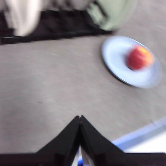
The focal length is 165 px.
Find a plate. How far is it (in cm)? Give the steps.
Pixel: (117, 58)
Edge pixels: (102, 45), (161, 79)
Apparent span = √((161 − 102)² + (79 − 45)²) = 68 px
Real span ≈ 23.2 cm
Distance from the camera = focal length × real span / apparent span = 165 × 23.2 / 68 = 56.3 cm
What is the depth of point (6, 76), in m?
0.428
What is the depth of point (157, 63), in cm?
59.9
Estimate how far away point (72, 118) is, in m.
0.419
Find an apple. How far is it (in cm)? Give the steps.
Pixel: (138, 58)
Edge pixels: (130, 50), (147, 67)
Apparent span = √((147 − 130)² + (67 − 50)²) = 24 px
Real span ≈ 7.5 cm
Distance from the camera = focal length × real span / apparent span = 165 × 7.5 / 24 = 51.6 cm
